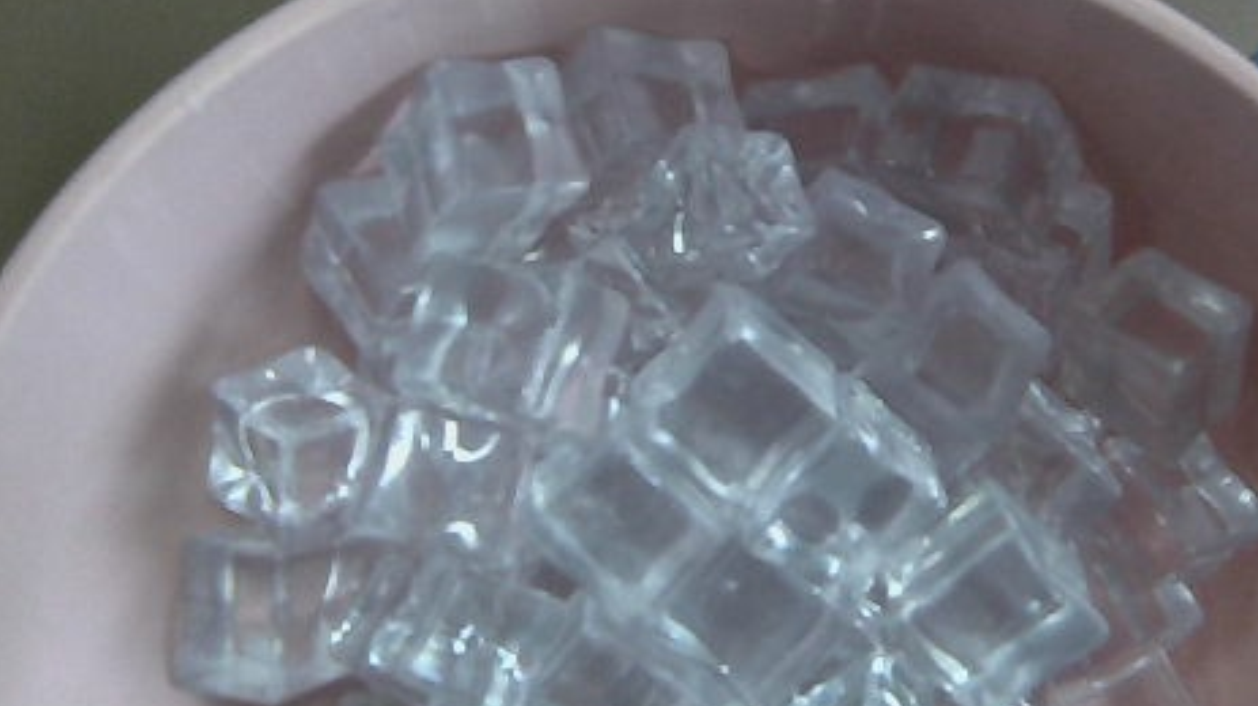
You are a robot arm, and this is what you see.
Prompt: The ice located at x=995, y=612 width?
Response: The width of the ice located at x=995, y=612 is 2.8 cm.

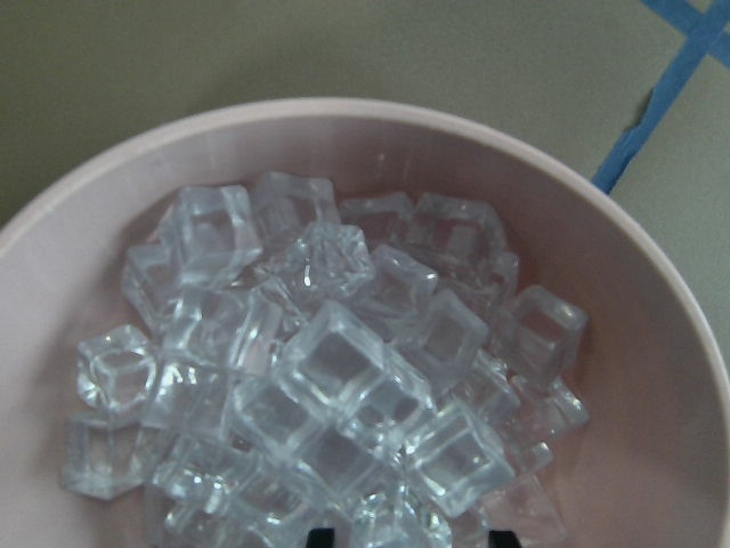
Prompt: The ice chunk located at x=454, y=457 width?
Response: The width of the ice chunk located at x=454, y=457 is 2.9 cm.

